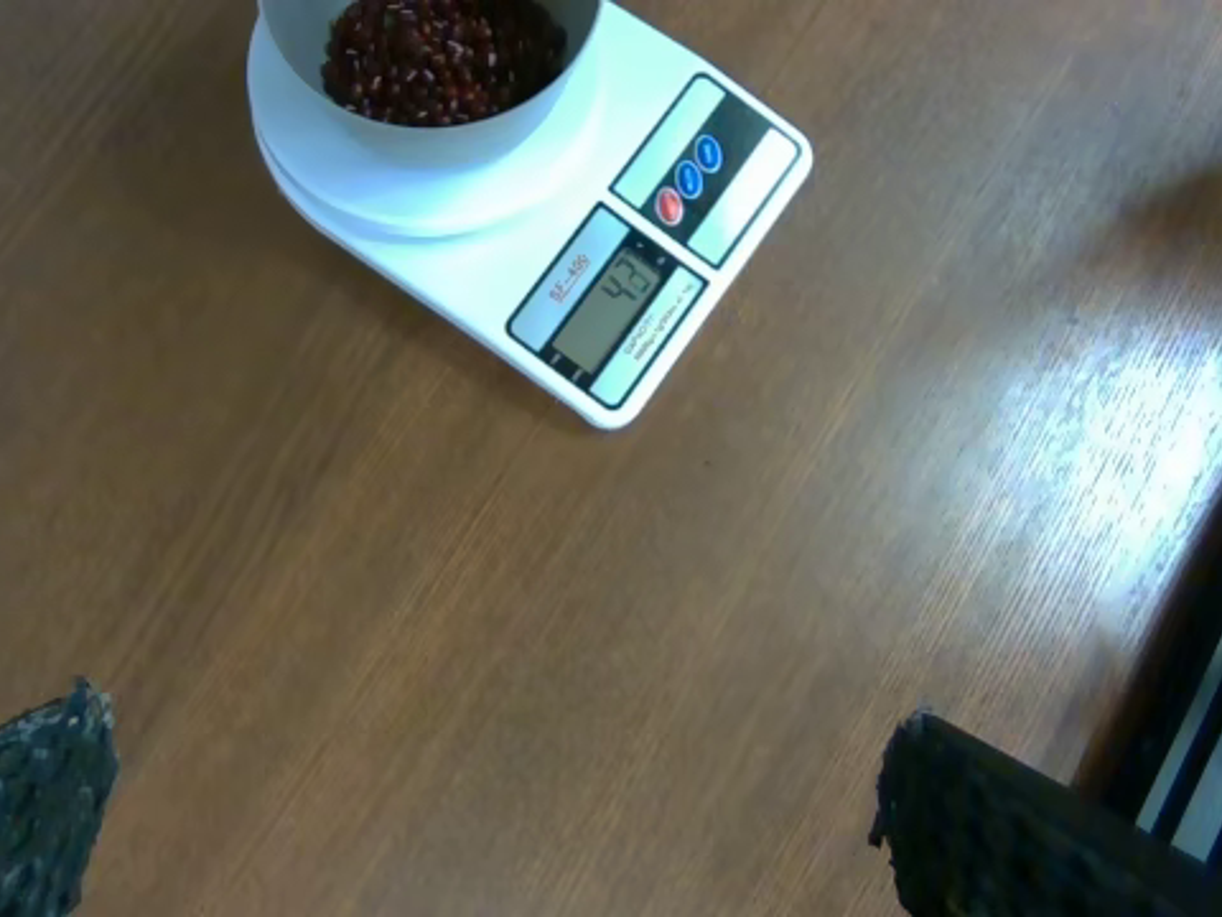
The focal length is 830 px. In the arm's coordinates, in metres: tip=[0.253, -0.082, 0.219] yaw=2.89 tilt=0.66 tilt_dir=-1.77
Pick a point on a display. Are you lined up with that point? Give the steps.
Display: at (604, 289)
Where the gripper would land if lowered straight down: (532, 667)
Error right in the picture: about 0.028 m
Error up in the picture: about 0.147 m
Picture right, in the arm's axes = (cos(yaw), sin(yaw)) = (cos(2.89), sin(2.89)) = (-0.969, 0.249)
Picture up, in the arm's axes = (-sin(yaw), cos(yaw)) = (-0.249, -0.969)
Move = error right * picture right + error up * picture up = 0.028 * (-0.969, 0.249) + 0.147 * (-0.249, -0.969) = (-0.064, -0.135) m
Target = tip + move = (0.253, -0.082) + (-0.064, -0.135) = (0.189, -0.217) m
Distance to move = sqrt((-0.064)^2 + (-0.135)^2) = 0.149 m
Lined up (within 0.02 m)? 0.149 >= 0.02, so no
